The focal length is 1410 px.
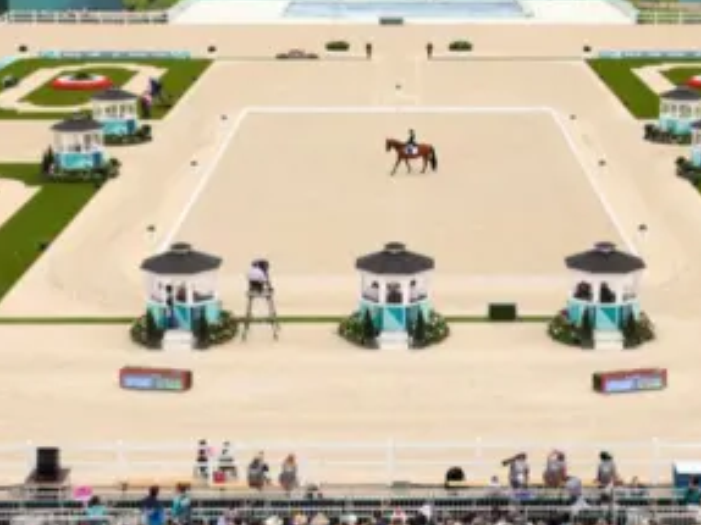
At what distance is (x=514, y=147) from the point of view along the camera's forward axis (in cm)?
5317

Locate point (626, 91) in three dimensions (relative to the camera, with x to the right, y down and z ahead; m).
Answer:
(13.03, -8.07, 65.93)

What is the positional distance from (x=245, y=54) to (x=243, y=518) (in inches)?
2354

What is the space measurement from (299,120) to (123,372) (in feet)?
101

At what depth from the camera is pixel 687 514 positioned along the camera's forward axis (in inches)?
848

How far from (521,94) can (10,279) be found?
33.9m

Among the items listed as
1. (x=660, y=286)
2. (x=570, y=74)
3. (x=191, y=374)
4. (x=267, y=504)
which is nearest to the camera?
(x=267, y=504)

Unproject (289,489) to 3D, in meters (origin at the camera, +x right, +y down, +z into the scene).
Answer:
(-0.99, 3.72, 23.44)

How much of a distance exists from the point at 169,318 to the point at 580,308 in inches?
368

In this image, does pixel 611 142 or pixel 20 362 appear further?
pixel 611 142

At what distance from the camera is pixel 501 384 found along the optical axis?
29555 mm

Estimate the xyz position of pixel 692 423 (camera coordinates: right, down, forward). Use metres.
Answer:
(6.62, 3.12, 27.20)

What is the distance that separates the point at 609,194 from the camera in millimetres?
45473

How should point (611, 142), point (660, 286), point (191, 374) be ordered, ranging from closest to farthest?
point (191, 374), point (660, 286), point (611, 142)

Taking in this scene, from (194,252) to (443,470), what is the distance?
1015cm

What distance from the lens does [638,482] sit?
2394 centimetres

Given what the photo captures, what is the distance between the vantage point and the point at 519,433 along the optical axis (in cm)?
2689

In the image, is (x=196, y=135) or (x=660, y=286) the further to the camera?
(x=196, y=135)

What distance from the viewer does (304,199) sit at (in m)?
45.2

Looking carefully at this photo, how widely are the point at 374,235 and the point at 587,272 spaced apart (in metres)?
10.1

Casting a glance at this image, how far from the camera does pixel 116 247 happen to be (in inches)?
1582

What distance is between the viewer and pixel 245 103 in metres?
63.5

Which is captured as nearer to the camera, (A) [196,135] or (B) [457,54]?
(A) [196,135]
